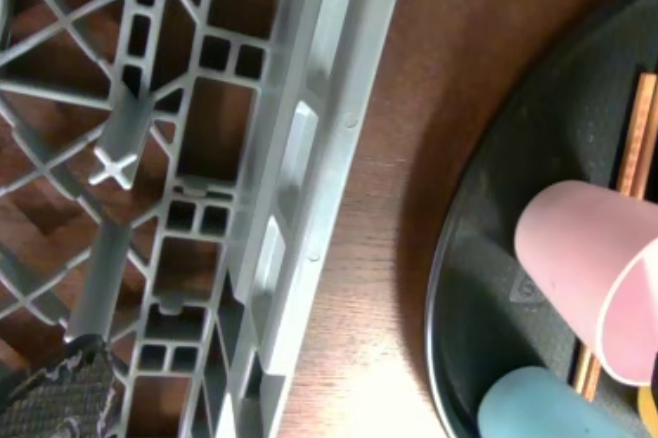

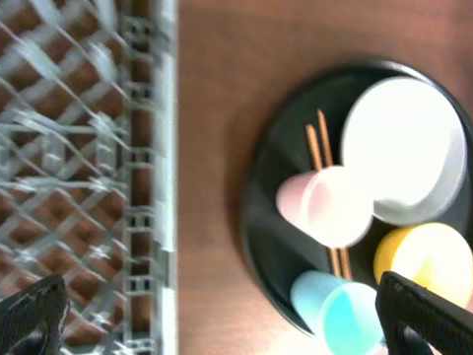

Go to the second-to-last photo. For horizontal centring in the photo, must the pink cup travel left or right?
left
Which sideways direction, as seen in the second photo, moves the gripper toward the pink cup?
right
